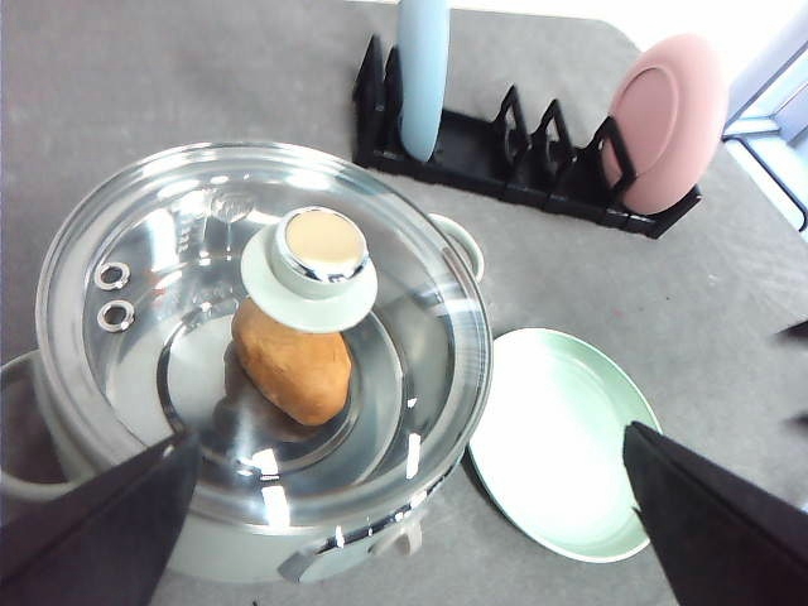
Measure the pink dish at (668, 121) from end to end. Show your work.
Real size: about 17.6 cm
Edge pixels: (660, 40), (680, 200)
Size in the image = sqrt((680 - 660)^2 + (200 - 40)^2) = 161 px
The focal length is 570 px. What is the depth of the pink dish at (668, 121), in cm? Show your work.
Depth = focal length * real size / size in the image = 570 * 17.6 / 161 = 62.3 cm
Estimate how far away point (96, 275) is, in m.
0.293
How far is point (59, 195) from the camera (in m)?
0.462
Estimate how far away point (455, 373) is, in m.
0.361
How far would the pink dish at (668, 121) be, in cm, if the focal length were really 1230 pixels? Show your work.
Depth = focal length * real size / size in the image = 1230 * 17.6 / 161 = 134.5 cm
